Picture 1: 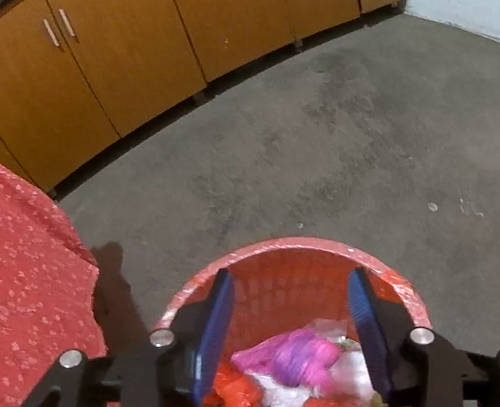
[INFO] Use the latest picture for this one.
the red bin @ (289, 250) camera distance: 33.0 cm
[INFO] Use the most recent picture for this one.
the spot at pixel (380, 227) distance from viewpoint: 60.6 cm
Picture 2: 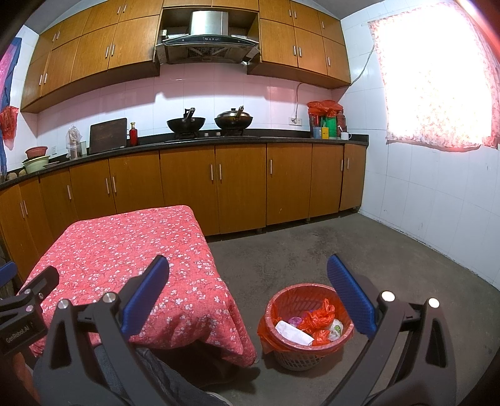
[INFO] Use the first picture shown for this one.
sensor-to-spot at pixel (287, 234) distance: 67.5 cm
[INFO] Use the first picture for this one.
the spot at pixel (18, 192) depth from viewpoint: 49.3 cm
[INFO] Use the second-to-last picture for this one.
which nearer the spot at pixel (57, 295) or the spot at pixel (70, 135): The spot at pixel (57, 295)
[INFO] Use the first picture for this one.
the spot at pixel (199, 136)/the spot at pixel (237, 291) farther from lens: The spot at pixel (199, 136)
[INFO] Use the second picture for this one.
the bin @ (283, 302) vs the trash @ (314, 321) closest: The trash
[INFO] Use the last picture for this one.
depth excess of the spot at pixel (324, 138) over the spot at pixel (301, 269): 76.3 cm
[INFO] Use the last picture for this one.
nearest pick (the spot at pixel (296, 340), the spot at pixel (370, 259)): The spot at pixel (296, 340)
